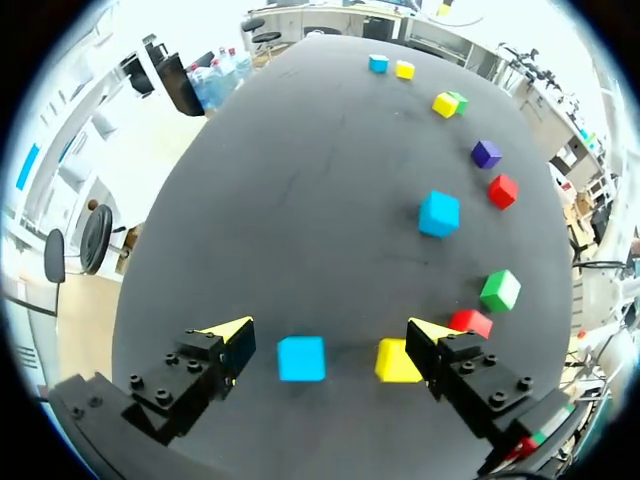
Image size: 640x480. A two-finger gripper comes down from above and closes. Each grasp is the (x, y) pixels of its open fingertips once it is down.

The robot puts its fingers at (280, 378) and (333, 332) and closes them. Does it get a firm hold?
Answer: Yes

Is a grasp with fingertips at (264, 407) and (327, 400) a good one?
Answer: No

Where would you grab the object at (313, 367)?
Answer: [[271, 355], [338, 353]]

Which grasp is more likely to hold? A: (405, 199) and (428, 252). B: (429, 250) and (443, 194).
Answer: B

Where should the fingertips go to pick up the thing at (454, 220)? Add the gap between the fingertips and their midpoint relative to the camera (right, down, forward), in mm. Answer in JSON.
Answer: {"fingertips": [[421, 195], [444, 246]], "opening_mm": 58, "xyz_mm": [104, -25, 193]}

